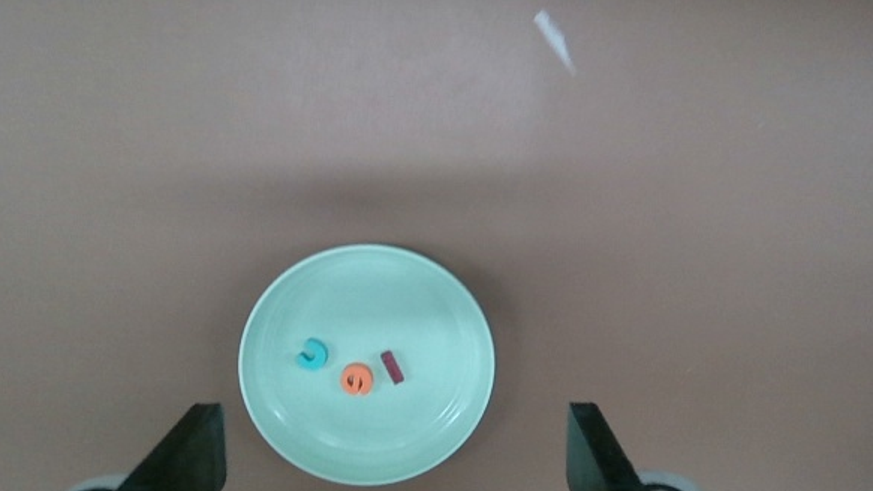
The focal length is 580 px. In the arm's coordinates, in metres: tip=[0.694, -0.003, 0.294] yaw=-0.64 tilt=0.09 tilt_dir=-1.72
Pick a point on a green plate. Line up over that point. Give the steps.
Green plate: at (366, 363)
Spot straight below the gripper: (406, 214)
Error right in the picture ≈ -0.035 m
Error up in the picture ≈ -0.120 m
Picture right, in the arm's axes = (cos(yaw), sin(yaw)) = (cos(-0.64), sin(-0.64)) = (0.802, -0.597)
Picture up, in the arm's axes = (-sin(yaw), cos(yaw)) = (0.597, 0.802)
Move = error right × picture right + error up × picture up = -0.035 × (0.802, -0.597) + (-0.120) × (0.597, 0.802) = (-0.100, -0.075) m
Target = tip + move = (0.694, -0.003) + (-0.100, -0.075) = (0.594, -0.078) m
Length of the move = √((-0.100)² + (-0.075)²) = 0.125 m
Already lined up (within 0.02 m)? 0.125 ≥ 0.02, so no
